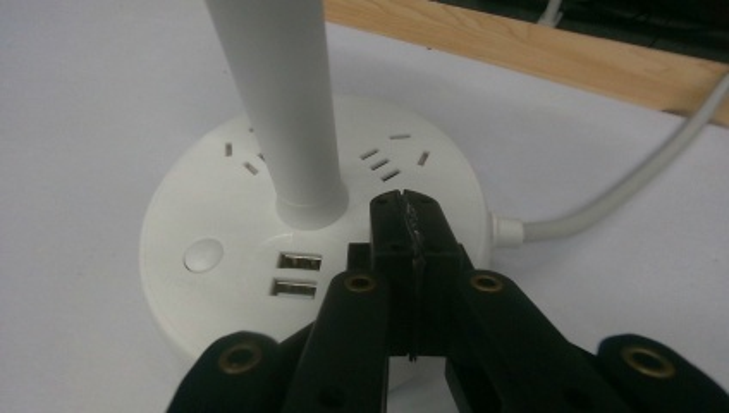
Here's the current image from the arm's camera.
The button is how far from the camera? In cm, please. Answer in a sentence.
The depth is 11.5 cm.

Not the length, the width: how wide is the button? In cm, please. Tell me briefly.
About 1.2 cm, judging by the image.

